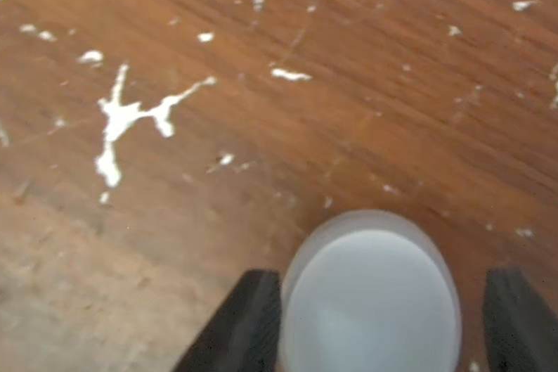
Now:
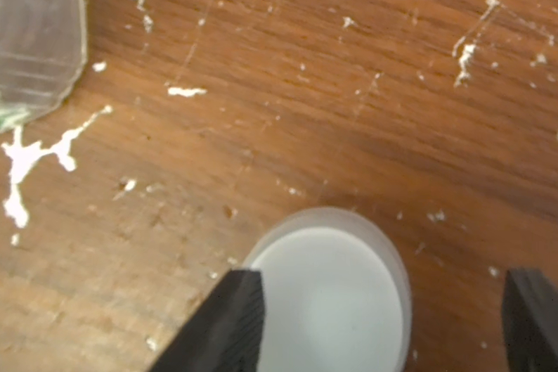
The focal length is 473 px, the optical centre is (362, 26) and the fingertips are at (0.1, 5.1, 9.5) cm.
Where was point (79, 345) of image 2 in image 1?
[161, 313]
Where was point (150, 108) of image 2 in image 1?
[253, 86]
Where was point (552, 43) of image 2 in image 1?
out of view
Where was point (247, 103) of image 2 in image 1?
[350, 95]
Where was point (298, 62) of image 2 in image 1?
[402, 62]
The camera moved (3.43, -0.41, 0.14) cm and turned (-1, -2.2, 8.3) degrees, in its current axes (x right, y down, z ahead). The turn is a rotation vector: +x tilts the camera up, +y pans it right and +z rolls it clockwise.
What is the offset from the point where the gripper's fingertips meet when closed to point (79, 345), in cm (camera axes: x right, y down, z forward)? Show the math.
In image 1: (161, 313)
Lens distortion: small
Without the rotation = (161, 313) rotated by (1, 2.2, -8.3) degrees = (226, 322)
Parallax in x = 226 - 79 = 147 px
Pixels from centre = 226 - 362 = -136 px
Depth = (focal length × move right - pixels from centre × move ahead) / parallax = (473 × 3.43 - (-136) × 0.14) / 147 = (1622.39 - (-19.04)) / 147 = 1641.43 / 147 = 11.2 cm
Right of the camera ≈ -6.8 cm
Down from the camera ≈ 7.1 cm
From the fingertips = (right, down, depth) - fingertips = (-6.8, 7.1, 11.2) - (0.1, 5.1, 9.5) = (-6.9, 2.0, 1.7) cm
Would the fingertips close on that exact spot? no
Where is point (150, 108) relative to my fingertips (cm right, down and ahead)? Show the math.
In image 1: (253, 86)
Lens distortion: small
Without the rotation = (253, 86) rotated by (1, 2.2, -8.3) degrees = (281, 91)
Parallax in x = 281 - 150 = 131 px
Pixels from centre = 281 - 362 = -81 px
Depth = (focal length × move right - pixels from centre × move ahead) / parallax = (473 × 3.43 - (-81) × 0.14) / 131 = (1622.39 - (-11.34)) / 131 = 1633.73 / 131 = 12.5 cm
Right of the camera ≈ -5.6 cm
Down from the camera ≈ 2.0 cm
From the fingertips = (right, down, depth) - fingertips = (-5.6, 2.0, 12.5) - (0.1, 5.1, 9.5) = (-5.7, -3.1, 3.0) cm
Would the fingertips close on that exact spot? no
